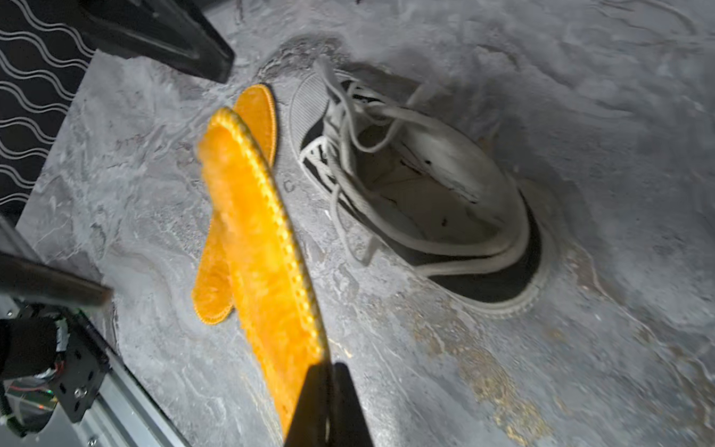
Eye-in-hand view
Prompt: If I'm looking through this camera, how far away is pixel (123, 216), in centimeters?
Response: 44.3cm

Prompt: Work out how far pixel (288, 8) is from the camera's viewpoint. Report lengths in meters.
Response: 0.387m

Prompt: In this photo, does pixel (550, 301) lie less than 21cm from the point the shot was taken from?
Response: no

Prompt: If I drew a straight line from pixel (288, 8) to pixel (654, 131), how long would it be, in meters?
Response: 0.355m

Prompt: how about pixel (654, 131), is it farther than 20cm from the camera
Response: yes

